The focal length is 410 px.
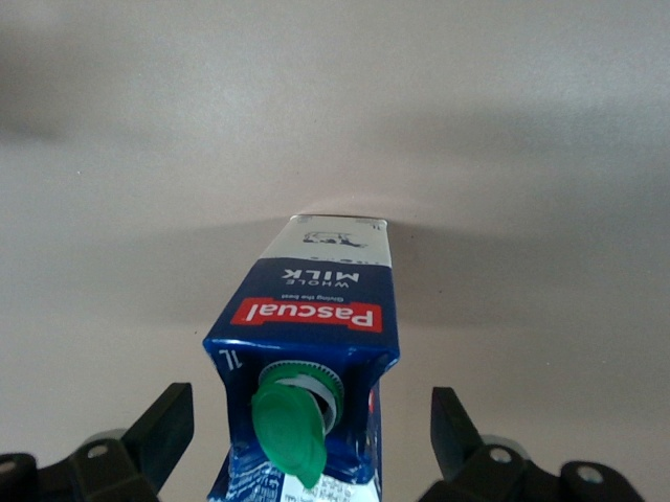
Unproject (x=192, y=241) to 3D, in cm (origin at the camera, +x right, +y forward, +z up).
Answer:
(-12.0, 33.4, 1.2)

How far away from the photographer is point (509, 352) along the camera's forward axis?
1.138 feet

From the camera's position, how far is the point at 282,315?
0.154 meters

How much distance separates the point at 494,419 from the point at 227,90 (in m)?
0.360

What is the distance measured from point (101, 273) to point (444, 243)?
0.291 meters

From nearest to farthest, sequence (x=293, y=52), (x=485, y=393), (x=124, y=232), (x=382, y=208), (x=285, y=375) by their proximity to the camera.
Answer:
(x=285, y=375) < (x=293, y=52) < (x=382, y=208) < (x=124, y=232) < (x=485, y=393)

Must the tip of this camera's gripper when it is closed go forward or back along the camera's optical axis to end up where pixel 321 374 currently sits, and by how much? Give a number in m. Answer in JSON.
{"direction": "back", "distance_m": 0.028}

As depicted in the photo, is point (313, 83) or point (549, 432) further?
point (549, 432)

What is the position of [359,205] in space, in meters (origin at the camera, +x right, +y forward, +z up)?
(0.016, 0.314, 0.039)

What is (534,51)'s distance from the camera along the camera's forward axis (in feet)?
0.892

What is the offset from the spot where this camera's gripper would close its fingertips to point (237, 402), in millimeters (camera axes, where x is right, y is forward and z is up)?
(-26, -20, 10)

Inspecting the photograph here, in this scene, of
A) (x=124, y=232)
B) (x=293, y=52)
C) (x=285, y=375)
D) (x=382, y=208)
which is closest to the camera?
(x=285, y=375)

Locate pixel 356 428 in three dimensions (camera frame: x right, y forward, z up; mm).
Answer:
(6, 141, -61)

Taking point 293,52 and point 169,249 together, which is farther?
point 169,249

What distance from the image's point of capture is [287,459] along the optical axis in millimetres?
131

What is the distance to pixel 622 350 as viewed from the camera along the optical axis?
339 mm

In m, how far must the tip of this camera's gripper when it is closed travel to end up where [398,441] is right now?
0.259

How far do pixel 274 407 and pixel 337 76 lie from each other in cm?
23.5

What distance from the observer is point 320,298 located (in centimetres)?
17.0

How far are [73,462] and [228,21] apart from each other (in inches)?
10.97

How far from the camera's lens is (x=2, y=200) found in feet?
1.090

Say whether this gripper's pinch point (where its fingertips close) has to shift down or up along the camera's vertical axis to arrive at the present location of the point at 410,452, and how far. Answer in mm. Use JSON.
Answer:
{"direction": "down", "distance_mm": 127}

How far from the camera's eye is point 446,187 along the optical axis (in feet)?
1.003

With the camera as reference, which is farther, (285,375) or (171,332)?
(171,332)

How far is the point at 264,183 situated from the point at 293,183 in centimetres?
2.3

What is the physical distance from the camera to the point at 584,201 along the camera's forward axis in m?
0.302
